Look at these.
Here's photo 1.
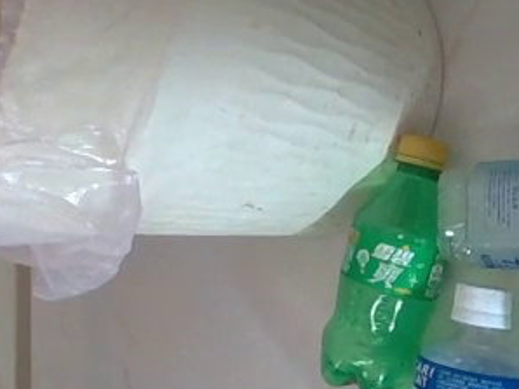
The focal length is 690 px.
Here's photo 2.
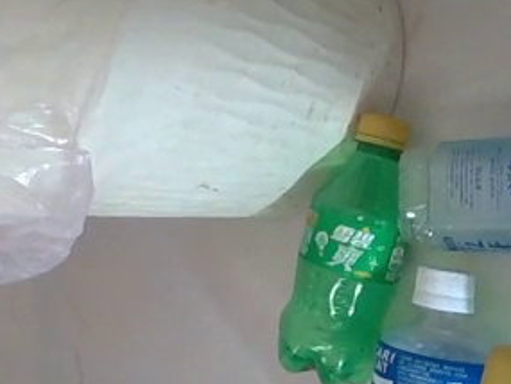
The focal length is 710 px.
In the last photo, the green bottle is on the right.
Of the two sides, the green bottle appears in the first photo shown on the right.
